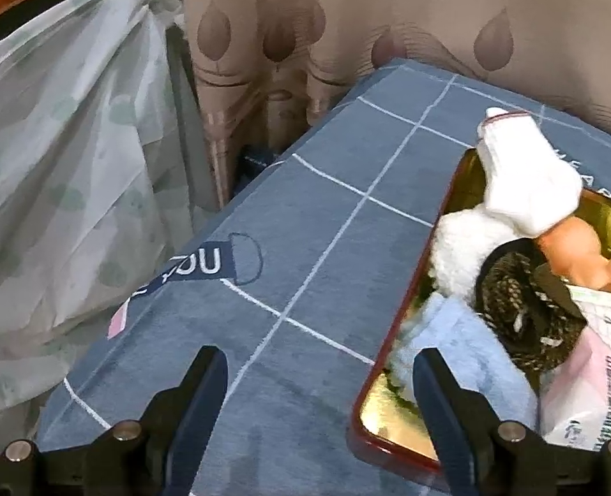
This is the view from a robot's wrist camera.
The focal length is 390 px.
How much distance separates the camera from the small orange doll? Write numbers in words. Twenty-two centimetres
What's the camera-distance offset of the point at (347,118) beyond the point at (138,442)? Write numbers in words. Thirty-one centimetres
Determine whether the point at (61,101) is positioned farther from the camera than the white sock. Yes
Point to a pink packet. (601,381)
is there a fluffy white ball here Yes
